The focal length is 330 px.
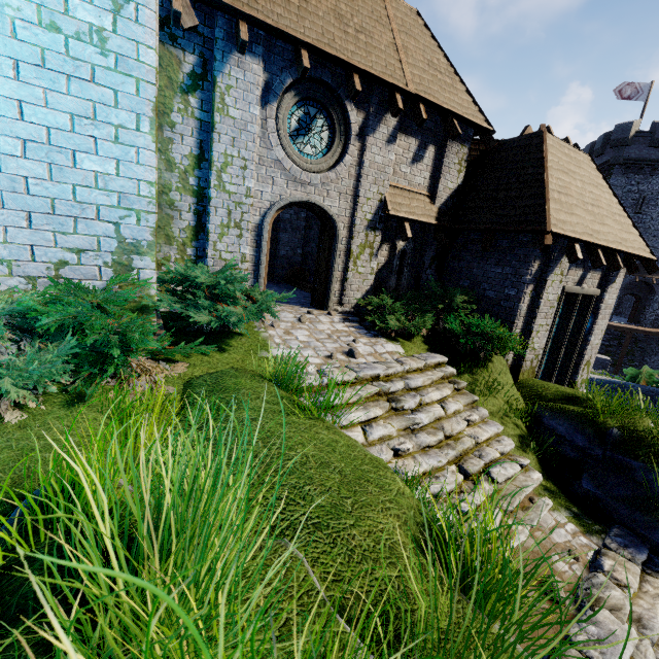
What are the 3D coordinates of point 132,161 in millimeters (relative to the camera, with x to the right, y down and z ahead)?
(-2497, -2132, 4172)

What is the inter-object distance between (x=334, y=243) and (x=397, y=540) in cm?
782

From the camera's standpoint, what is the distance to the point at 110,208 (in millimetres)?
4199

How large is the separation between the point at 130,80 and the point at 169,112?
3.12 m

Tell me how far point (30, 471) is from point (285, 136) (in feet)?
26.0

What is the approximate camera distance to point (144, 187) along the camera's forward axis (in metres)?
4.31

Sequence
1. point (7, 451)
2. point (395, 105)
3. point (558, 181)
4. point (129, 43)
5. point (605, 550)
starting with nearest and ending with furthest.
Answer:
point (7, 451) < point (129, 43) < point (605, 550) < point (395, 105) < point (558, 181)

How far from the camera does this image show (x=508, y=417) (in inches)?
302

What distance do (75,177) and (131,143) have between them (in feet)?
2.54

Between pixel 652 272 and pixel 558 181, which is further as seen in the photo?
pixel 652 272

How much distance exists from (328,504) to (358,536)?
1.08 feet

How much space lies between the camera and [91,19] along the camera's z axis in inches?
144

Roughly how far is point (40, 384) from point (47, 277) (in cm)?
173

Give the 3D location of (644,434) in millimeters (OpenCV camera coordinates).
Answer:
(6246, 2075, 6543)

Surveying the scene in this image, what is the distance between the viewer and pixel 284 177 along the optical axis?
7980 millimetres

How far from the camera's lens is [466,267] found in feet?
35.1

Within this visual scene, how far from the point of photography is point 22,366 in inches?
116

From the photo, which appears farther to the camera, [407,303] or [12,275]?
[407,303]

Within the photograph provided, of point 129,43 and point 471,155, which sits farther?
point 471,155

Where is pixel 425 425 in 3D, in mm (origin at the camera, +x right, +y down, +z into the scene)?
(1800, 1800, 6160)

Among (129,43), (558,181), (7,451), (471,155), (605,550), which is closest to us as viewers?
(7,451)

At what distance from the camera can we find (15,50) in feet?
11.3

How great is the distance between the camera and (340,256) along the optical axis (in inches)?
367
